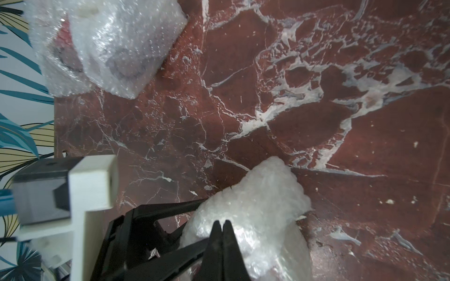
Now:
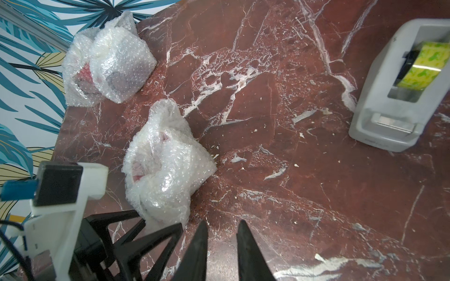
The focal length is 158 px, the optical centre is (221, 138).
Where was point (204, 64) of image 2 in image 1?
[285, 39]
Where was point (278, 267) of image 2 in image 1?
out of view
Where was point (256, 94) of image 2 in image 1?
[405, 132]
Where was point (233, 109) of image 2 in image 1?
[345, 148]
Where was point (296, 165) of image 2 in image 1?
out of view
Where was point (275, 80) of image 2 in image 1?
out of view
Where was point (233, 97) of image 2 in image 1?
[346, 126]
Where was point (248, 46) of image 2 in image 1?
[404, 11]
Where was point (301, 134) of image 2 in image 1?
out of view
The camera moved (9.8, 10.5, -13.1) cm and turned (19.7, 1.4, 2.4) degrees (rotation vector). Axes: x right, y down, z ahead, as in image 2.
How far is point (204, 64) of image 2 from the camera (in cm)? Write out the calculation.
In image 1: (285, 39)
Lens distortion: small, but non-square pixels can throw off triangulation
Depth by eye ≈ 33.2 cm
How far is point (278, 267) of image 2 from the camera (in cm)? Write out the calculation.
In image 1: out of view, so can't triangulate
Depth by eye ≈ 19.8 cm
